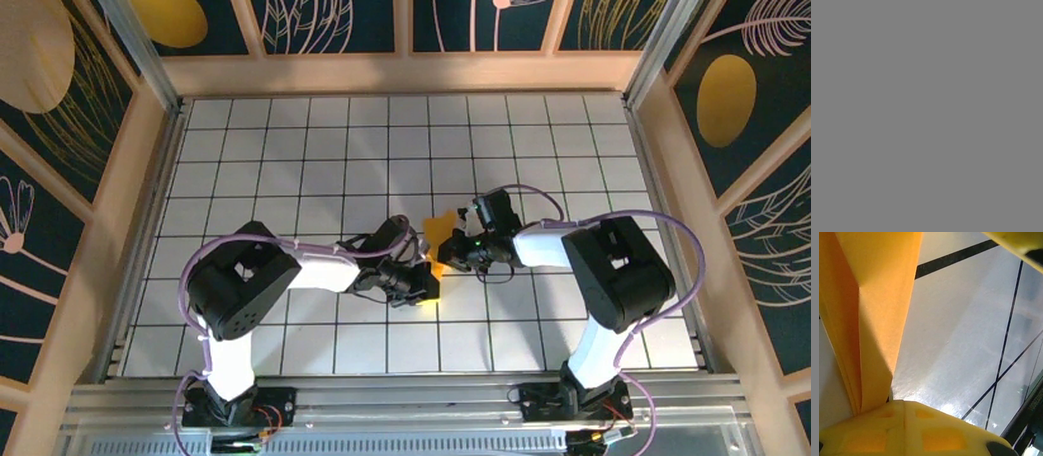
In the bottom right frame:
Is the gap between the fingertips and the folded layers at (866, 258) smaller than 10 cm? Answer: Yes.
